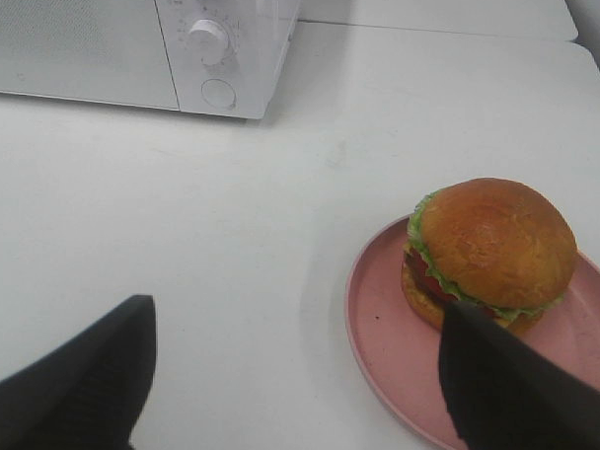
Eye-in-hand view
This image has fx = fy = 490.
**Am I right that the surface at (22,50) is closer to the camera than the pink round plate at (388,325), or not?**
no

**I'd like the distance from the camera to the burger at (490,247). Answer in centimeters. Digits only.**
29.5

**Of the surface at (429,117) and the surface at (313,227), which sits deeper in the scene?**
surface at (429,117)

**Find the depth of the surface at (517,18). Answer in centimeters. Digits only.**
67.6

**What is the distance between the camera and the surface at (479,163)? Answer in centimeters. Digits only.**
49.7

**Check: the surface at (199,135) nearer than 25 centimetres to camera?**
no

